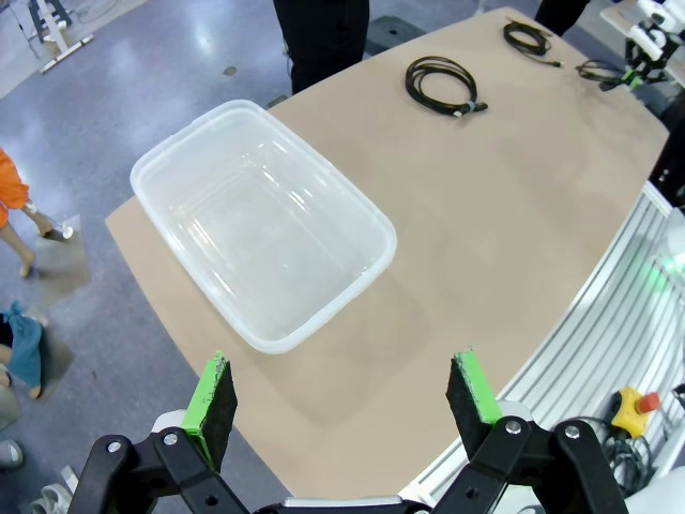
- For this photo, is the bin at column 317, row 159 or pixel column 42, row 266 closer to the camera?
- The bin at column 317, row 159
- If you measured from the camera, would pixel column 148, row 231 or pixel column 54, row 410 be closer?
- Pixel column 148, row 231
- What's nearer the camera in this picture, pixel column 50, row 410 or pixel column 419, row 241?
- Pixel column 419, row 241
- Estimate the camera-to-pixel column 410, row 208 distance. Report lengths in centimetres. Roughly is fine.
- 59 cm
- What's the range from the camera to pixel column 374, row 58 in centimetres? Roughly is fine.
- 74 cm
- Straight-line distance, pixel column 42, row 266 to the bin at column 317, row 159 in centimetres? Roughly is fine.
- 173 cm
